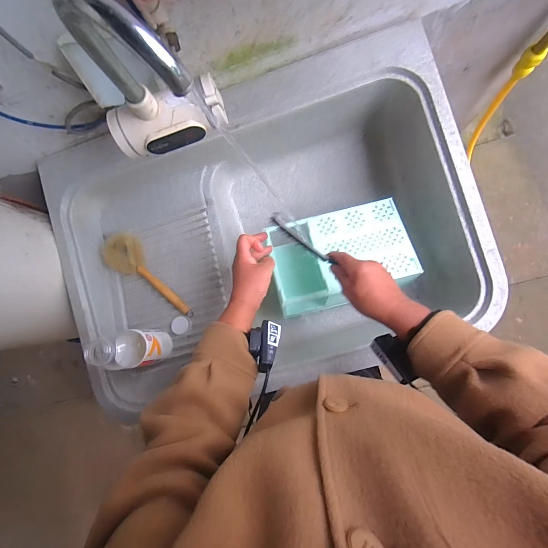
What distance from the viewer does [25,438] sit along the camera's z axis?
63.69 inches

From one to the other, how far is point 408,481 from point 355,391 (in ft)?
0.314

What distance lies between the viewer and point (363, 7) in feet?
1.596

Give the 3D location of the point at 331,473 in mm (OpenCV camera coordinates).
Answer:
(41, 143, 208)

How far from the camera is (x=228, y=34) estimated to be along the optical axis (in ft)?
1.550

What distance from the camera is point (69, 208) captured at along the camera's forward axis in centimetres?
61.2

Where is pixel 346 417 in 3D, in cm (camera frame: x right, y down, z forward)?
(6.2, 12.4, 25.2)

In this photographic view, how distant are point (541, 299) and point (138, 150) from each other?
166.9 cm

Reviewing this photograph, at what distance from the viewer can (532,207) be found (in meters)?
1.279

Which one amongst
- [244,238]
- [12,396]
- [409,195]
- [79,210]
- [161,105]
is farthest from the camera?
[12,396]

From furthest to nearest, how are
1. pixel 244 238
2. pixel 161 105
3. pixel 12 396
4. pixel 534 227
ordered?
pixel 12 396 > pixel 534 227 > pixel 244 238 > pixel 161 105

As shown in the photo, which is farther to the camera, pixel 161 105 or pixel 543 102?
pixel 543 102

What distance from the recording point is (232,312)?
43.1cm

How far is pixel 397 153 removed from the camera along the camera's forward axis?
0.678m

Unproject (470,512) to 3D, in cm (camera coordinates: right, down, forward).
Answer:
(11.2, 13.5, 16.5)

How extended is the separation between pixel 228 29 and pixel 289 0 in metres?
0.103

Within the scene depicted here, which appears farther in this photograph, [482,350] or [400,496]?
[482,350]

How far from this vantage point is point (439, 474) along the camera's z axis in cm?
18.6

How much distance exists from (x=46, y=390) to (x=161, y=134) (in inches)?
70.22

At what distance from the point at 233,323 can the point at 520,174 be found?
152.0cm

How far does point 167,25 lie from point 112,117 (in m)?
0.154

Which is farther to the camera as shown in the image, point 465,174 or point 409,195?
point 409,195

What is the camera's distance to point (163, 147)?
0.408 metres
